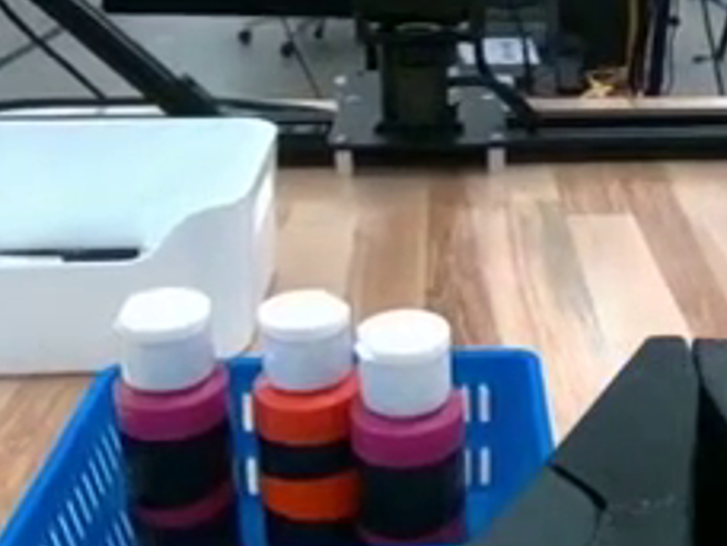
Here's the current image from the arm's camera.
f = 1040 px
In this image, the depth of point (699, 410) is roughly 84 millimeters.
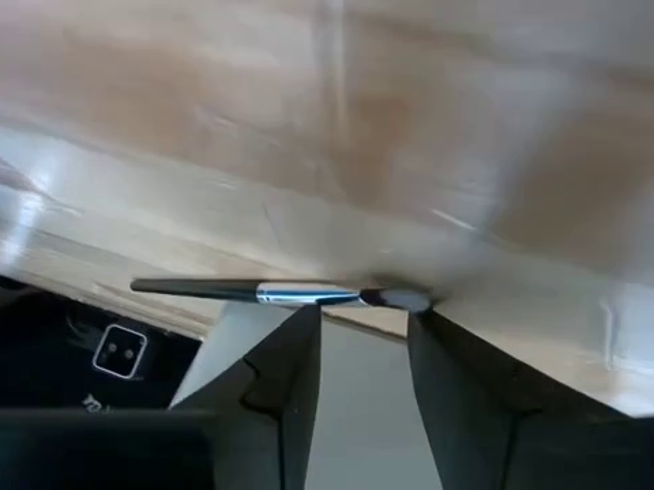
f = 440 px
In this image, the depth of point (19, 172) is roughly 110 millimeters.
